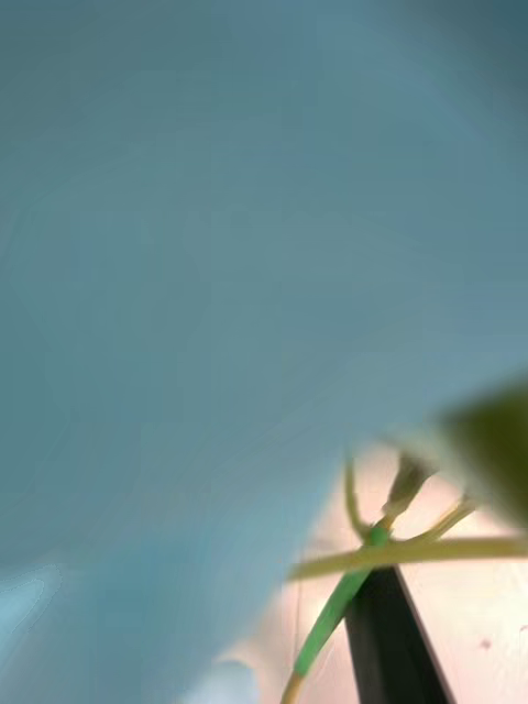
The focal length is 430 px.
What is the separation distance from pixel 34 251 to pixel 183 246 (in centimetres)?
4.5

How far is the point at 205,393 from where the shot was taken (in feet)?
0.394

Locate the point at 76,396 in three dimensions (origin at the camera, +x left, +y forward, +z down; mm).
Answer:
(53, 125, 13)

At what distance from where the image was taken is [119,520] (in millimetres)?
121

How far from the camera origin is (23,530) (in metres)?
0.125

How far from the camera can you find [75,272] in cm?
12.3

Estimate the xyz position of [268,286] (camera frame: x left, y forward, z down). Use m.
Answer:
(-0.003, 0.115, -0.018)

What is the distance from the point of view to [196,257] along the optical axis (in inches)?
4.65

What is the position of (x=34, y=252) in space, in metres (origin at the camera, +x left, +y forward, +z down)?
(0.065, 0.125, -0.029)

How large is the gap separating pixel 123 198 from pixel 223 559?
0.102m

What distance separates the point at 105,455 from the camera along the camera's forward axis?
124 millimetres

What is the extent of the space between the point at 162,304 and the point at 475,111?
0.302ft

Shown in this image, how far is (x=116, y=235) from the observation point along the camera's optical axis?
122mm

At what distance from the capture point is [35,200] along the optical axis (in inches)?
4.92

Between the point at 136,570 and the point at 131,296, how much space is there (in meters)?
0.075

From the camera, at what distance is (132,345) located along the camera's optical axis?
121 millimetres
